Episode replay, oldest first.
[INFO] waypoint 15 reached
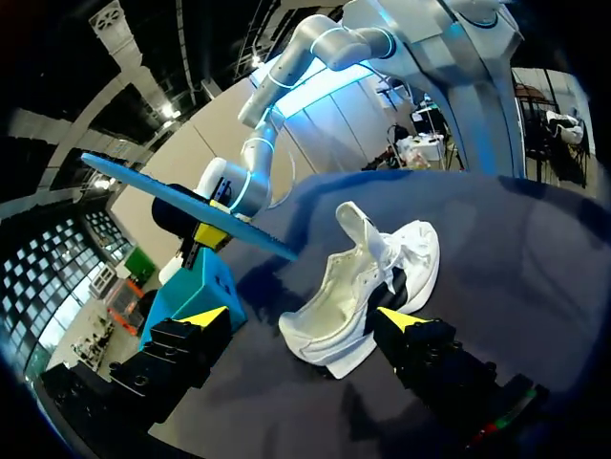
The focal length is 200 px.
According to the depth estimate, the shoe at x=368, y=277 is 8.6 in from the camera.
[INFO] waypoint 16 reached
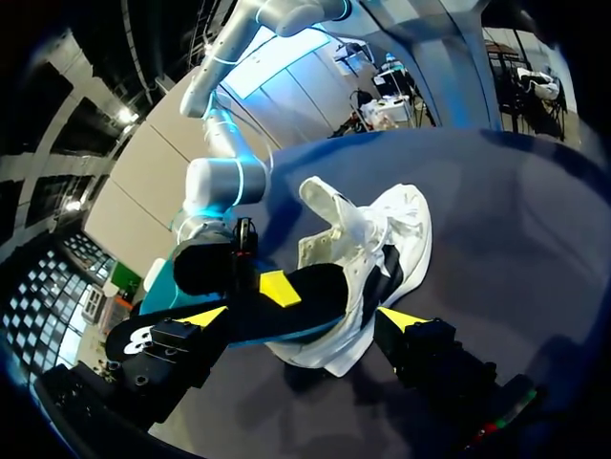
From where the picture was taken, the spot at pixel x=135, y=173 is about 62.2 in away.
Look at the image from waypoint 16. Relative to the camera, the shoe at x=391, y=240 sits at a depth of 8.2 in.
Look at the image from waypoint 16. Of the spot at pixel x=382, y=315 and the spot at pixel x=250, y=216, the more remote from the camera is the spot at pixel x=250, y=216.
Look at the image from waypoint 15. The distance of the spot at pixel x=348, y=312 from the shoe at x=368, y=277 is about 2.8 in.
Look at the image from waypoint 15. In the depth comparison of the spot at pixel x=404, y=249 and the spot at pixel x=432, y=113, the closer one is the spot at pixel x=404, y=249.
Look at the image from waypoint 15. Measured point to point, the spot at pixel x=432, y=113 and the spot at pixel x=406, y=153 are 29.0 in apart.
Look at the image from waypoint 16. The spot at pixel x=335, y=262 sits 8.7 in from the camera.
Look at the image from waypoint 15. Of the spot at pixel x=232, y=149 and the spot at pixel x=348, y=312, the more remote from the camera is the spot at pixel x=232, y=149.
